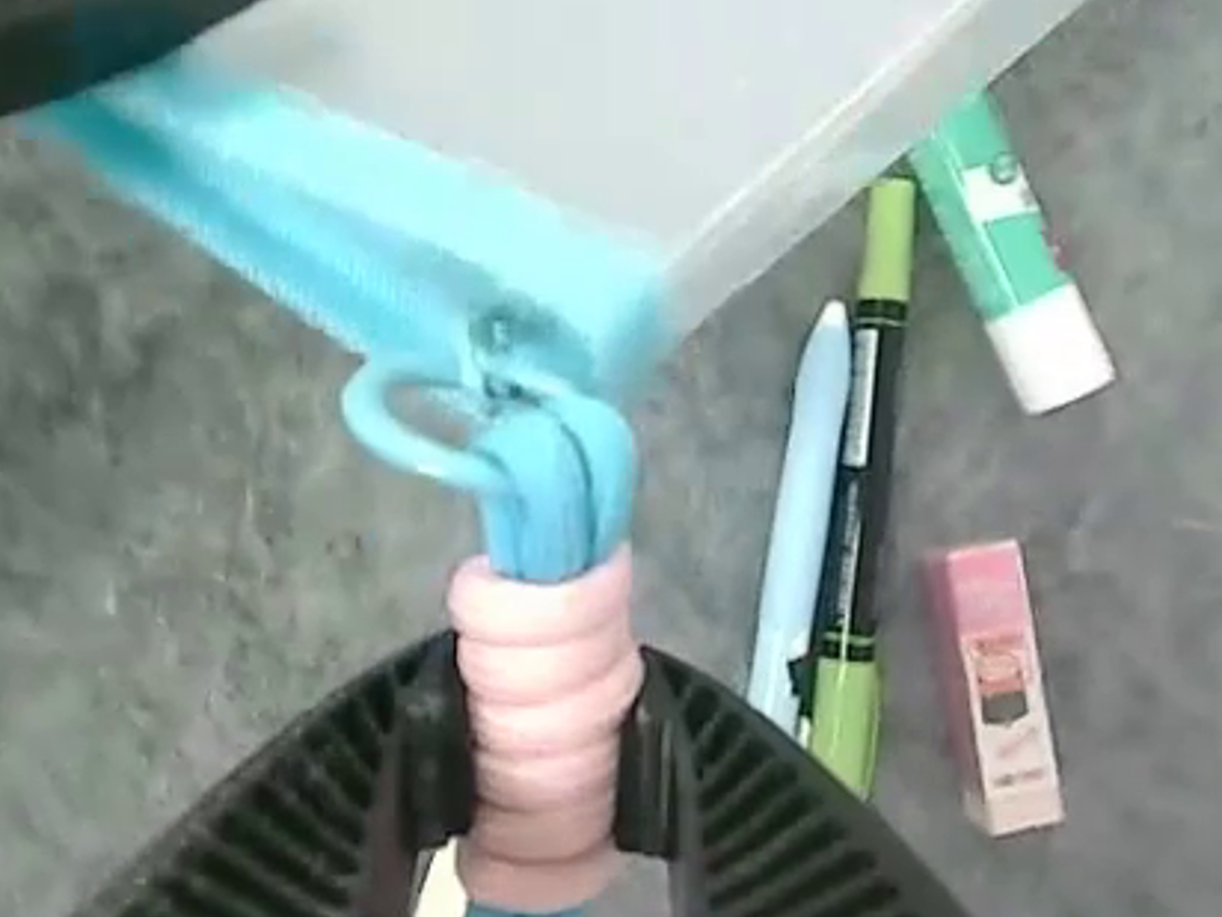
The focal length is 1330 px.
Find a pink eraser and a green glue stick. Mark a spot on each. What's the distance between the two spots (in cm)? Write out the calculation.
Pink eraser: at (995, 684), depth ≈ 27.3 cm
Green glue stick: at (1009, 265), depth ≈ 27.1 cm
Difference in the image plane ≈ 8.5 cm
Depth difference = 27.3 - 27.1 = 0.2 cm
Straight-line distance = √(difference in the image plane² + depth difference²) = √(8.5² + 0.2²) = 8.5 cm
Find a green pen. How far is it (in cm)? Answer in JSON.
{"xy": [864, 505], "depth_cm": 27.5}
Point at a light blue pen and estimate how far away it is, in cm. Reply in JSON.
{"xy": [796, 517], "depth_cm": 27.4}
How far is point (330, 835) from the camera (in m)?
0.101
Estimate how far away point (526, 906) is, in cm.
12.6
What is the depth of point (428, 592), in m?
0.269
